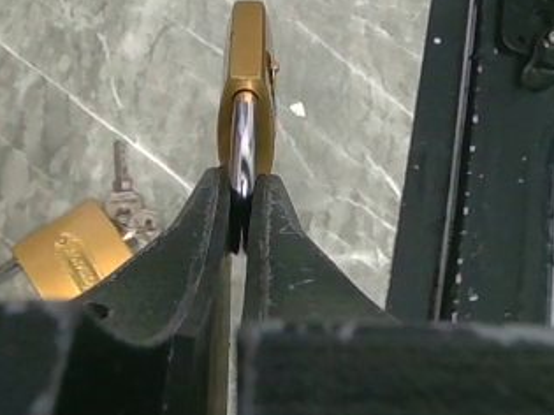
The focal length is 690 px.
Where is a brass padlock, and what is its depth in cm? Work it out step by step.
Pixel: (78, 248)
Edge pixels: (30, 279), (115, 227)
Span in the image = sqrt((115 - 30)**2 + (279 - 227)**2) = 100 px
Physical span ~ 4.5 cm
Depth = focal length * physical span / span in the image = 690 * 4.5 / 100 = 31.1 cm
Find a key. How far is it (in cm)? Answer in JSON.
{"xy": [125, 201], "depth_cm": 35.3}
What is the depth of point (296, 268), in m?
0.092
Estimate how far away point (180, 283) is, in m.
0.086
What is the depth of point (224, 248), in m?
0.103
